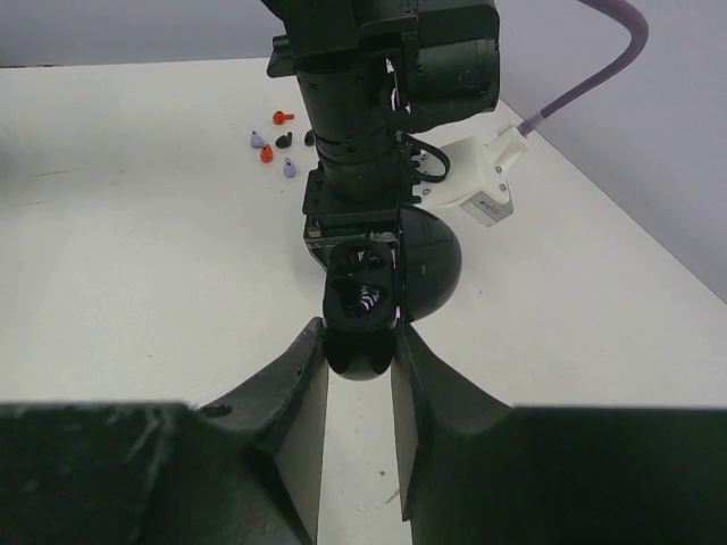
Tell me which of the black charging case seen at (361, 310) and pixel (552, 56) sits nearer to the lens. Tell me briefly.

the black charging case seen at (361, 310)

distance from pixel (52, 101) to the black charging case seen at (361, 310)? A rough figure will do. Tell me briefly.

Roughly 56 cm.

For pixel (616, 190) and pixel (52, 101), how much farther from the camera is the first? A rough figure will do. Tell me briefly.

Pixel (616, 190) is farther by 11 cm.

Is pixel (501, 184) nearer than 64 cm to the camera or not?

Yes.

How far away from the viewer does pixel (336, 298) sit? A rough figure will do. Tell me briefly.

13 cm from the camera.

